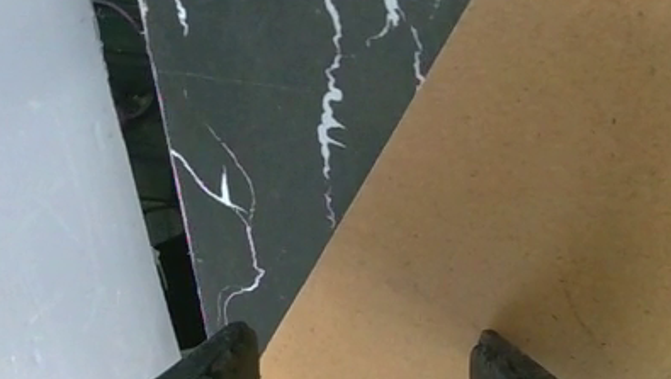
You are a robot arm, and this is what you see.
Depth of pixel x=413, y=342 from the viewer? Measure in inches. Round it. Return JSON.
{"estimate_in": 6}
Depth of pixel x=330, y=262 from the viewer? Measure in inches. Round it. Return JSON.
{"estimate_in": 6}
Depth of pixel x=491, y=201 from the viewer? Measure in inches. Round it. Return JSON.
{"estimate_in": 5}
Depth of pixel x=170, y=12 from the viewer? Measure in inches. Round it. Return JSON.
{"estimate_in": 6}
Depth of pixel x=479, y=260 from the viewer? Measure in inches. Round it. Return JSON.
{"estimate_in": 6}
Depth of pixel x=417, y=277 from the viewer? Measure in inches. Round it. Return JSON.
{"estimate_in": 6}
